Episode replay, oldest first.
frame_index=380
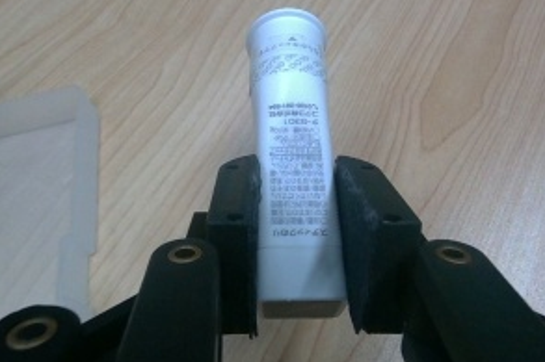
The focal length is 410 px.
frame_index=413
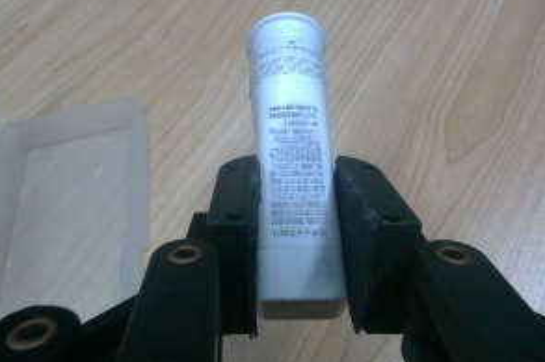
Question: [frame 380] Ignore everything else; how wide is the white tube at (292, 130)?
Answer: Maybe 19mm.

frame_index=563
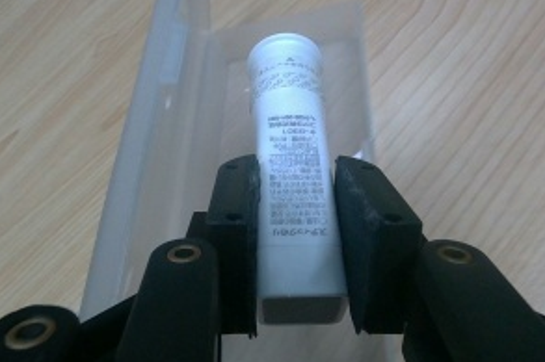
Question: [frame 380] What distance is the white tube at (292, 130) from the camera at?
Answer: Around 107mm.

